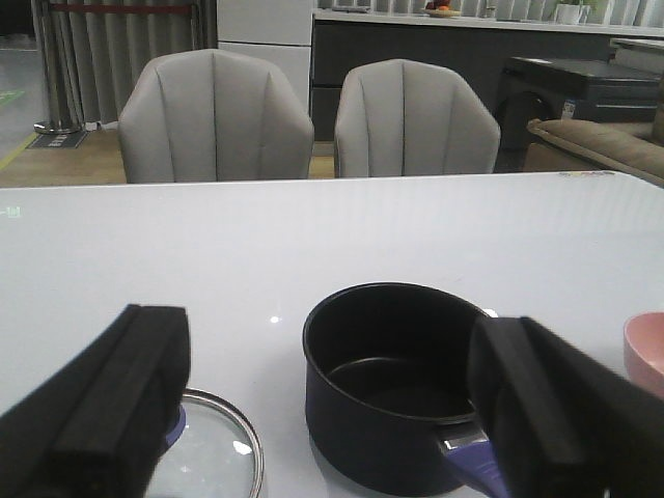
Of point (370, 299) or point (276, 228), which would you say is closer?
point (370, 299)

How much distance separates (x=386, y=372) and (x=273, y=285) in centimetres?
19.8

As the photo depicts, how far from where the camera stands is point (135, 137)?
3.878ft

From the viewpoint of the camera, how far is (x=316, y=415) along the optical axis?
1.268ft

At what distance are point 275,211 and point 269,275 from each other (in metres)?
0.20

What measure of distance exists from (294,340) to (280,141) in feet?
2.81

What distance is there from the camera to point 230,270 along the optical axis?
0.65 meters

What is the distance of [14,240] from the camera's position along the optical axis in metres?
0.68

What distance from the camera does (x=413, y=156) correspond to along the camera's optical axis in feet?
4.75

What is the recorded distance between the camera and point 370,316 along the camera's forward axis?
0.47 meters

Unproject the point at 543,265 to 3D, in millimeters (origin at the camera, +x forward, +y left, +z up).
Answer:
(710, -292, -54)

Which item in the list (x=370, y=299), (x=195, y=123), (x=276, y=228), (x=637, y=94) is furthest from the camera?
(x=637, y=94)

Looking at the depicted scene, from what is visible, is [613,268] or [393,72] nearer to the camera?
[613,268]

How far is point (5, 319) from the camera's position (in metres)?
0.53

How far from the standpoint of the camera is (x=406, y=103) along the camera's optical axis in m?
1.42

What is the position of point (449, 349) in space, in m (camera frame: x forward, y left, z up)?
(0.455, -0.104, -0.110)

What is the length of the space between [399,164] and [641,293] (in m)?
0.86

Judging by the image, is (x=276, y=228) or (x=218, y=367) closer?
(x=218, y=367)

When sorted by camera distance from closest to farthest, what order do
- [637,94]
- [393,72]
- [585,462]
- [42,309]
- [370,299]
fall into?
[585,462], [370,299], [42,309], [393,72], [637,94]

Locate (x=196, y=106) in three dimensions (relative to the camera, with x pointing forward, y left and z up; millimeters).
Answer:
(1295, 346, 303)

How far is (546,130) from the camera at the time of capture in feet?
5.90

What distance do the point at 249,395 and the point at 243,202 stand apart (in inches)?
17.32

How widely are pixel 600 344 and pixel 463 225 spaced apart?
11.96 inches
